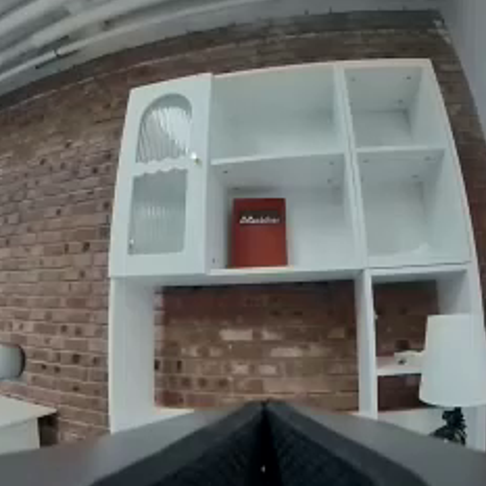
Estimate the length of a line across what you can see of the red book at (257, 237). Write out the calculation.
Real span ≈ 22.5 cm
Opposite edges: (257, 199), (257, 268)
Span in pixels = 268 - 199 = 69 px
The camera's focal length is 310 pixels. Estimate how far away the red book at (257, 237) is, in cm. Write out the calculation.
Depth = focal length × real span / span in pixels = 310 × 22.5 / 69 = 101.1 cm
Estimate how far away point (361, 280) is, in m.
0.811
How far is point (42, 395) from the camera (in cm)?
117.2
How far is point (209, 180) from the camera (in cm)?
89.1
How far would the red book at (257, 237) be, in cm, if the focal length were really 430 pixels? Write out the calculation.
Depth = focal length × real span / span in pixels = 430 × 22.5 / 69 = 140.2 cm
